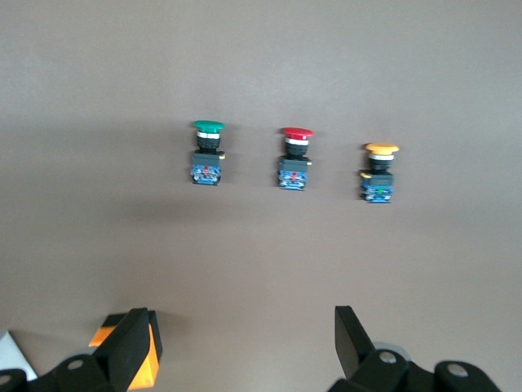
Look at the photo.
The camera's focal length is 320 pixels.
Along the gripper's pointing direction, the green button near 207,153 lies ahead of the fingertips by 239 mm.
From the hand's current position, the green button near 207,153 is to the left.
